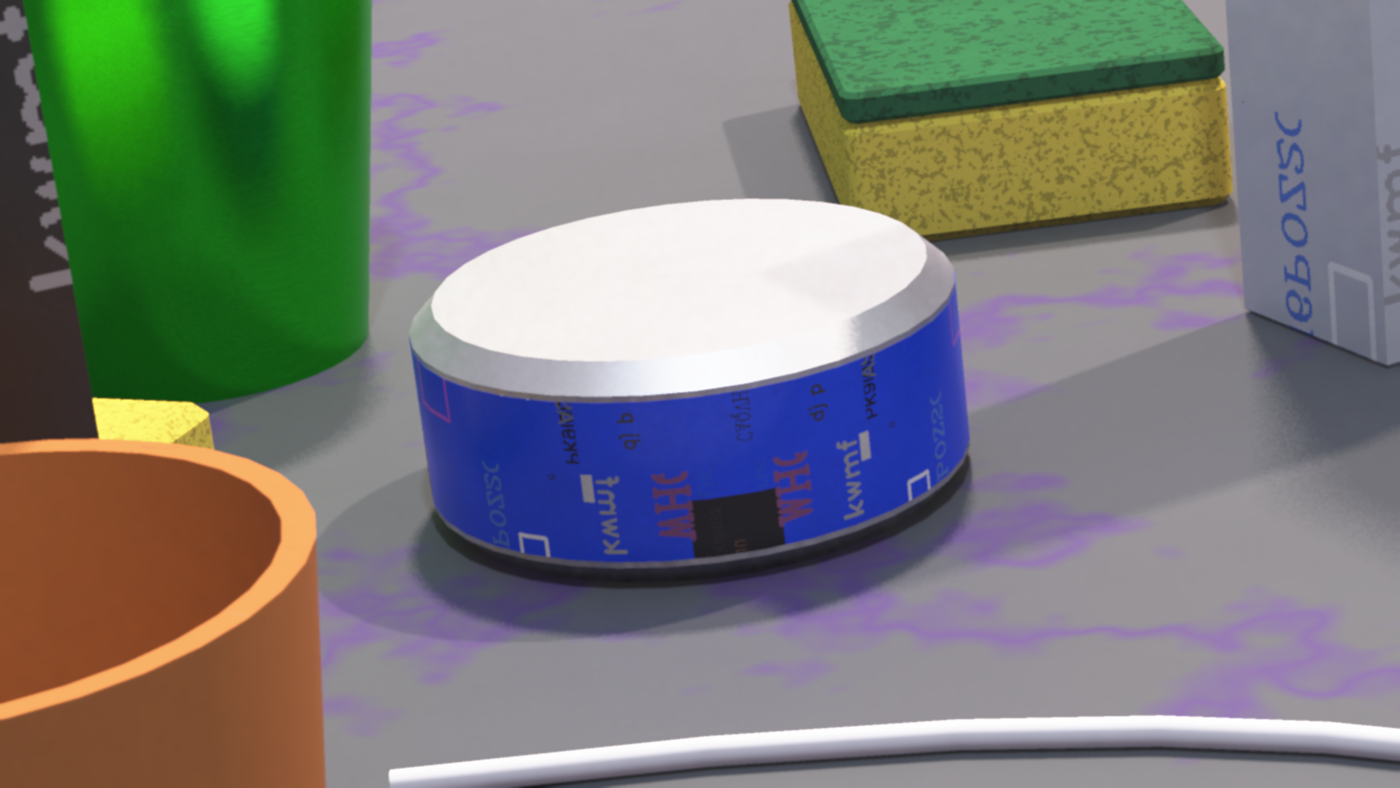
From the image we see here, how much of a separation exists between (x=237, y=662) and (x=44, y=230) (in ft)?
0.242

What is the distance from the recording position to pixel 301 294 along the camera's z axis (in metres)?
0.644

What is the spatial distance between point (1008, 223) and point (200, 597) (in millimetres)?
360

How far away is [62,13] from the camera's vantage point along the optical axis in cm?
61.1

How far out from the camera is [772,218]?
0.592 metres

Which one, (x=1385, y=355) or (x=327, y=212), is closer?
(x=1385, y=355)

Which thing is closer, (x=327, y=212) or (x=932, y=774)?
(x=932, y=774)

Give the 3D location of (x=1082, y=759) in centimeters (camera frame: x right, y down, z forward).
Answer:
(4.9, 4.7, 47.4)

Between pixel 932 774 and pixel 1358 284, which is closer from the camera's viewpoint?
pixel 932 774

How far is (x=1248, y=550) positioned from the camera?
0.533m

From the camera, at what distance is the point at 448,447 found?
55.6cm

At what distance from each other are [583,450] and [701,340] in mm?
24

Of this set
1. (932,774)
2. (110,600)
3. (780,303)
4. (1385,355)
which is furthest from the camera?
(1385,355)

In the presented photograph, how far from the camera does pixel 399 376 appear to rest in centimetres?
64.7

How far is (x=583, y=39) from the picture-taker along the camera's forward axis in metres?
0.861

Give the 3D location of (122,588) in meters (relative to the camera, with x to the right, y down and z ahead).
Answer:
(-0.055, 0.018, 0.348)

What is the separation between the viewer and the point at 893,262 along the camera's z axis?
56.3 cm

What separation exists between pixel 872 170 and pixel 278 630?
38.2 cm

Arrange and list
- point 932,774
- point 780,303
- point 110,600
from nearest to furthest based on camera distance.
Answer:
point 110,600 → point 932,774 → point 780,303

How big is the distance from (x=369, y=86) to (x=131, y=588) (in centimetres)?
31.4

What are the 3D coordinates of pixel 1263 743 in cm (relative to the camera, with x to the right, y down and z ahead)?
(7.2, 4.5, 46.9)

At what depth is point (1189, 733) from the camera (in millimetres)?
472

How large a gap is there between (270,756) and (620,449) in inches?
8.95
